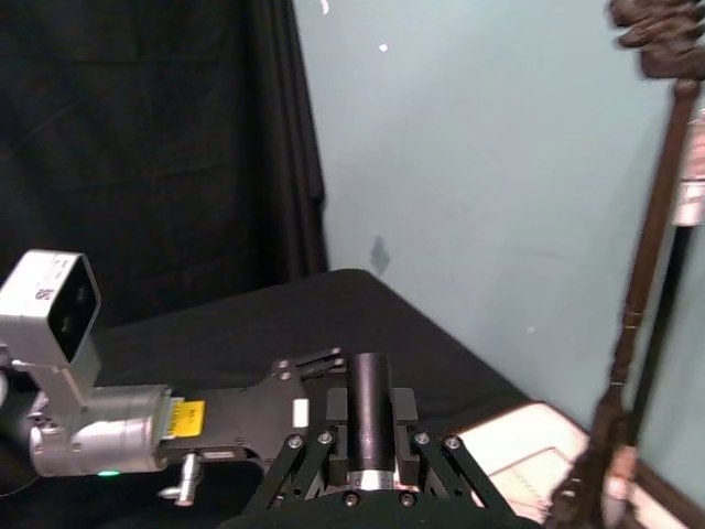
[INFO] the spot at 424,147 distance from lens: 56.9cm
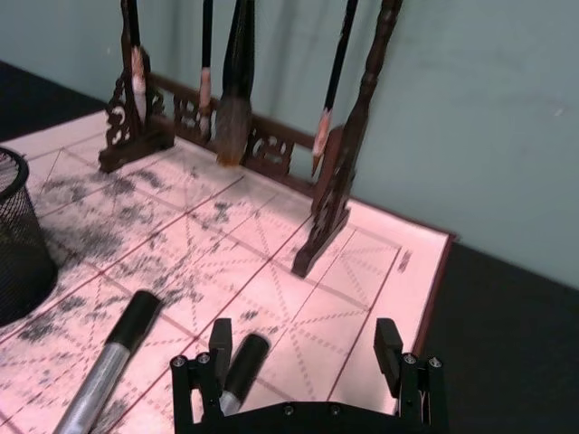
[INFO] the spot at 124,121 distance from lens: 39.2cm
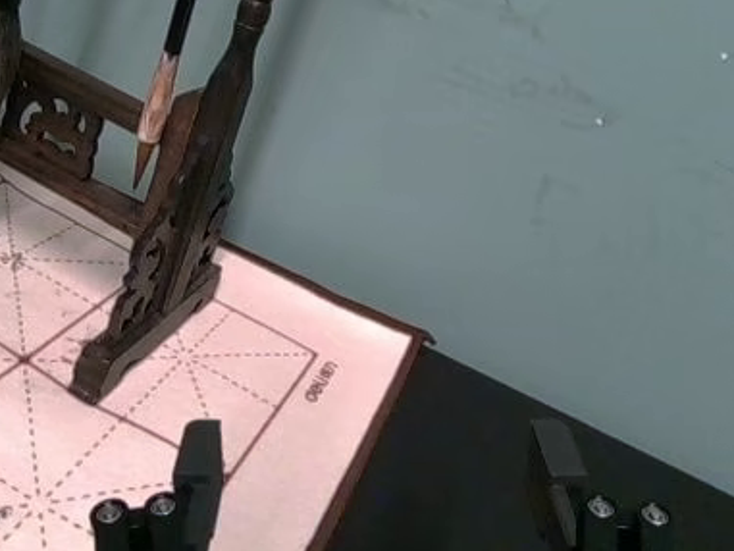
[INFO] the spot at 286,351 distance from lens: 38.6cm
